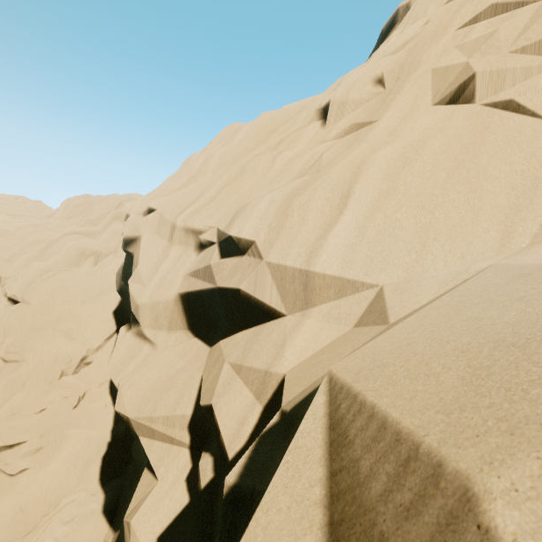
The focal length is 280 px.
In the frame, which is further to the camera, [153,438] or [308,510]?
[153,438]

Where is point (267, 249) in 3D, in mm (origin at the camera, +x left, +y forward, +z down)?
(53, 3579, -274)

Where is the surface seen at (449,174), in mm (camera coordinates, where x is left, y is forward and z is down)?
(-1928, 3058, -1048)

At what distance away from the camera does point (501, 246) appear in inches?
96.3

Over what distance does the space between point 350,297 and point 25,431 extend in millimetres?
15352

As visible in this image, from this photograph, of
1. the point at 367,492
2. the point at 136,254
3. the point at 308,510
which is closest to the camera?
the point at 367,492

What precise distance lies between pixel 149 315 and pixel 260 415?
392 centimetres

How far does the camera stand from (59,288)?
13814mm

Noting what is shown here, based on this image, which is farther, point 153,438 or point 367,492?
point 153,438

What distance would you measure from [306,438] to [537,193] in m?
3.07

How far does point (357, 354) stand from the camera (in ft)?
4.26

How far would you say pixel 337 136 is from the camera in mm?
5514

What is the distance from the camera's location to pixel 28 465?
37.8 ft

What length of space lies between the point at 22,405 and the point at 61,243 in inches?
326

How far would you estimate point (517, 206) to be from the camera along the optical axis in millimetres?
2567

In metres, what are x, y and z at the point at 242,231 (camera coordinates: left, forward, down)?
(0.41, 3.97, -0.55)

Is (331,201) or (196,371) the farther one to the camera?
(196,371)

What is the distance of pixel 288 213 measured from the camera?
12.2 ft

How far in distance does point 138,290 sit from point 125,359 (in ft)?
4.87

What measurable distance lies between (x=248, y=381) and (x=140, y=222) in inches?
235

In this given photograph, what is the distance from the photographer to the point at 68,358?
12.9 meters

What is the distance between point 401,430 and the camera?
65 cm

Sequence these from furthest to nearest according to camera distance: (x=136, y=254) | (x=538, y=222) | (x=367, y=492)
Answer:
1. (x=136, y=254)
2. (x=538, y=222)
3. (x=367, y=492)
